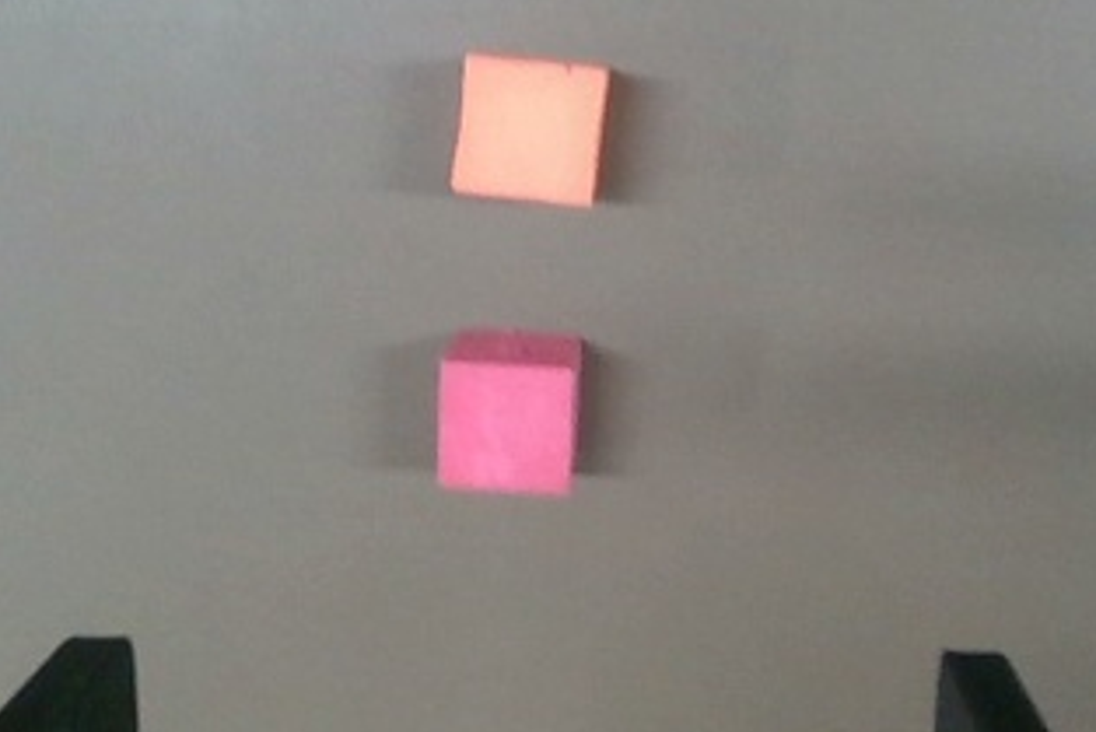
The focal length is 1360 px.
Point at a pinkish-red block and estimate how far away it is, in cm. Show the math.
Location: (509, 383)
Opposite edges: (503, 492), (513, 331)
Size in the image = sqrt((513 - 503)^2 + (492 - 331)^2) = 161 px
Actual size: about 7.5 cm
Distance from the camera = focal length * actual size / size in the image = 1360 * 7.5 / 161 = 63.4 cm
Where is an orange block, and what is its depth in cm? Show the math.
Location: (530, 127)
Opposite edges: (461, 122), (600, 137)
Size in the image = sqrt((600 - 461)^2 + (137 - 122)^2) = 140 px
Actual size: about 6.1 cm
Distance from the camera = focal length * actual size / size in the image = 1360 * 6.1 / 140 = 59.3 cm
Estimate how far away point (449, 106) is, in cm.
64.9
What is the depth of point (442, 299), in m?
0.663
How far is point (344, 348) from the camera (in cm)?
66.7
